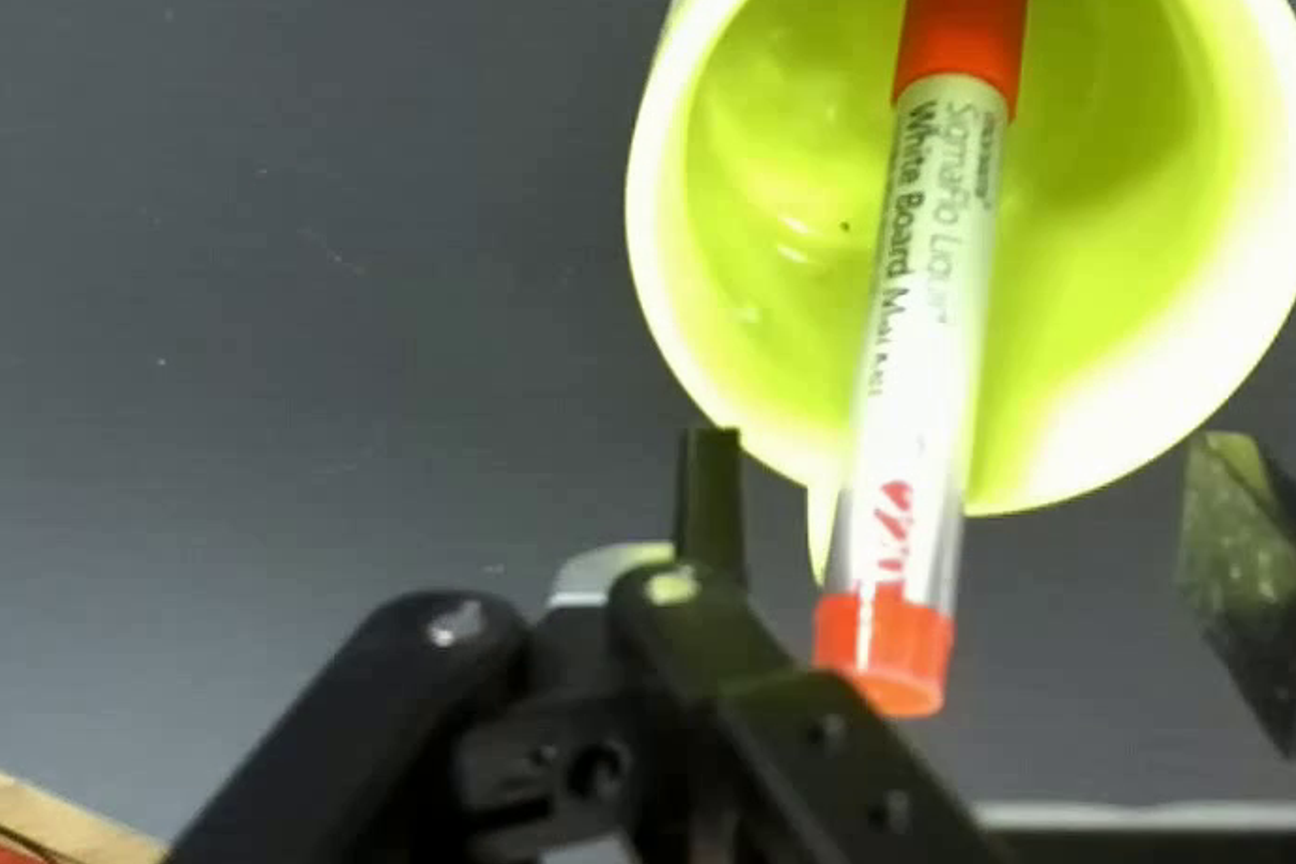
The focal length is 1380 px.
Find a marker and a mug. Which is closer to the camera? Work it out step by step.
Marker: pixel (926, 308), depth ≈ 18.3 cm
Mug: pixel (1114, 183), depth ≈ 22.1 cm
Compare the depths: 18.3 < 22.1
Closer: marker
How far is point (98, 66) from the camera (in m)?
0.26
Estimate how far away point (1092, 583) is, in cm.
30.6
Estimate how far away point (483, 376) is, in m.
0.29
